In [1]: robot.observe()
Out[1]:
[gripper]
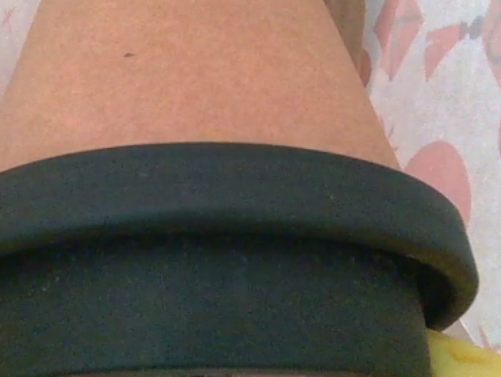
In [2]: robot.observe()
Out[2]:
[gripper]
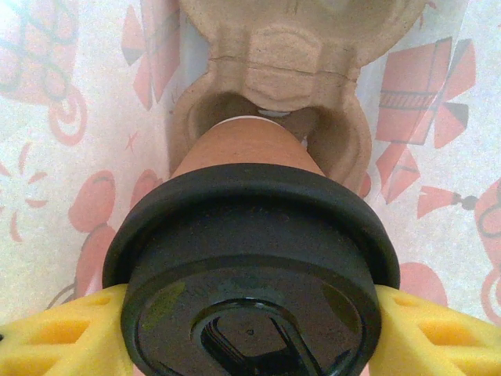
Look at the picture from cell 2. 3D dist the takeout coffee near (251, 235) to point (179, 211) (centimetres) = 2.0
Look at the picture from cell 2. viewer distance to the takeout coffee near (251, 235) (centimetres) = 6.7
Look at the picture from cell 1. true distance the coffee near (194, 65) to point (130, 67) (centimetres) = 0.9
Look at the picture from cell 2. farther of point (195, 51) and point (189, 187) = point (195, 51)
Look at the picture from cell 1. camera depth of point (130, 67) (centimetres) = 7.6
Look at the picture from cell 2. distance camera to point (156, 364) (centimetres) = 8.5
